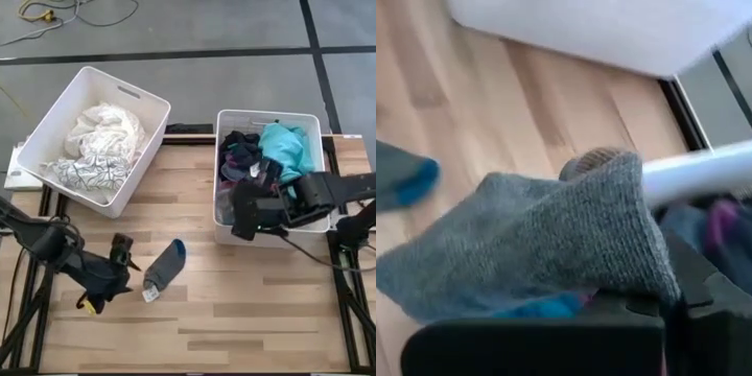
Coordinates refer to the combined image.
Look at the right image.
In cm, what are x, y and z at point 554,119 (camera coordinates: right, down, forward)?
(-1.0, -9.2, 46.6)

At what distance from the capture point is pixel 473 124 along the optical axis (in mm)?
431

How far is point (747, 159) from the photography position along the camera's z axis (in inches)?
11.15

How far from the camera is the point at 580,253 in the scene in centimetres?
8.9

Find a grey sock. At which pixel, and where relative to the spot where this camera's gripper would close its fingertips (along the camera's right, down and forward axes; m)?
(536, 235), offset (-0.034, -0.005, -0.006)

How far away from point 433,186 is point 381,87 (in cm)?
13.1

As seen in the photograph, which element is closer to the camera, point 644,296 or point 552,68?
point 644,296

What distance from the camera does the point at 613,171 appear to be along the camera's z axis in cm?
8.7

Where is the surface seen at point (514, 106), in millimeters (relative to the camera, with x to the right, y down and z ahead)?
(-62, -106, 454)

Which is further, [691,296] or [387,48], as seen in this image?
[387,48]

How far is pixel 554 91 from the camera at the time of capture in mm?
480

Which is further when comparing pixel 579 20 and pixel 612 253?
pixel 579 20

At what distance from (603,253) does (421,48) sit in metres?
0.443

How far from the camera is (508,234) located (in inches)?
4.32

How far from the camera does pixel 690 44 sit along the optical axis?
42.1 cm

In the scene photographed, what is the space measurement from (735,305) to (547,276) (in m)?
0.055

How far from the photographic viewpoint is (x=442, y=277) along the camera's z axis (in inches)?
5.16

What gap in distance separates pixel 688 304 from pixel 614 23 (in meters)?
0.413
